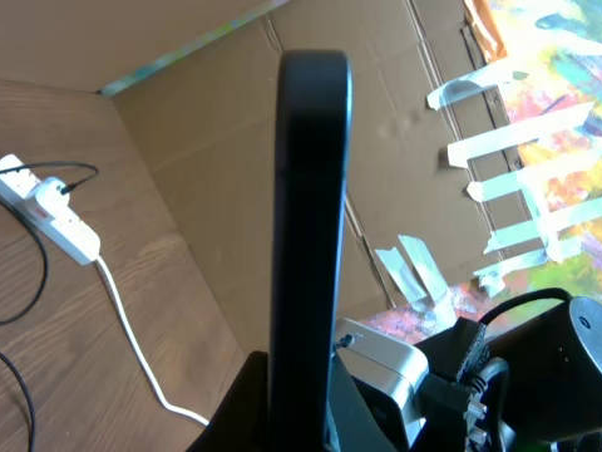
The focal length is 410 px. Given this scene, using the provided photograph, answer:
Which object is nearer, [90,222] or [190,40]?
[90,222]

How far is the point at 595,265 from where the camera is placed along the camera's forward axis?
1067mm

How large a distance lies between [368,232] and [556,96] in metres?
0.54

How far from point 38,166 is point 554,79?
1098 millimetres

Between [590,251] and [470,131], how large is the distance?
436mm

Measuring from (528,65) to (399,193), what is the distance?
0.41 meters

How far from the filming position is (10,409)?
451mm

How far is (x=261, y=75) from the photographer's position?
98.6 centimetres

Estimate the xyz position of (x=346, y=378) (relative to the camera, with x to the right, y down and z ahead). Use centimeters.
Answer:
(0.9, 3.0, 7.9)

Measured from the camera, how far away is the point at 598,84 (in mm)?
971

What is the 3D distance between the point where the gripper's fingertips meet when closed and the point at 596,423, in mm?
180

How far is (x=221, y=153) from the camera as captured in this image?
103.6 centimetres

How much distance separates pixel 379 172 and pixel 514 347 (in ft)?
2.77

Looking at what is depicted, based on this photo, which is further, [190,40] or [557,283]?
[557,283]

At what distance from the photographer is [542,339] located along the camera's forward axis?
202 mm

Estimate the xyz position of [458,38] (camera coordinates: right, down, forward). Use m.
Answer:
(0.359, -0.429, 0.950)

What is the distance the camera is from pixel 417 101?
0.99 m

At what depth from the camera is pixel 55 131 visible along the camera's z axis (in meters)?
0.74

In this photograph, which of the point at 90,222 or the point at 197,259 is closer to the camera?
the point at 90,222

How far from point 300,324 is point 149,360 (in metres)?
0.77

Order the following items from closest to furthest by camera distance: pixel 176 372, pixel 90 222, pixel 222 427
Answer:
pixel 222 427
pixel 90 222
pixel 176 372

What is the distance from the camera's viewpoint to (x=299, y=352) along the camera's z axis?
2.45 inches

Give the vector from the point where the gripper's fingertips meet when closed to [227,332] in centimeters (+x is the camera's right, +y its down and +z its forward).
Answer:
(-19.7, 25.9, 102.0)

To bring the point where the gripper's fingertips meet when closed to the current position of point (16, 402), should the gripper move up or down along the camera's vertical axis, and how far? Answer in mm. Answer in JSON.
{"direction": "down", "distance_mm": 177}

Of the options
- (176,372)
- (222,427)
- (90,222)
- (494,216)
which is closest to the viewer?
(222,427)

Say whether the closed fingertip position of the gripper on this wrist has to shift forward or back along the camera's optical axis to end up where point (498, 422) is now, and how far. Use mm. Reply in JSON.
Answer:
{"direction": "forward", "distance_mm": 115}

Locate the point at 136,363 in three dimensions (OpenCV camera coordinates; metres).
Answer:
(-0.289, 0.241, 0.695)
